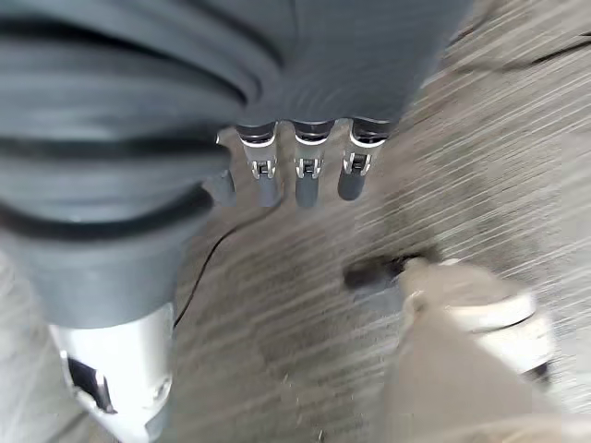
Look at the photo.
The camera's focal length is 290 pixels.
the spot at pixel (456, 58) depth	21 inches
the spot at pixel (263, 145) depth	6 inches
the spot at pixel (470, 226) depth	22 inches
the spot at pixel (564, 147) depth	20 inches
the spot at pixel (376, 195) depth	23 inches
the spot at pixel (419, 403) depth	8 inches
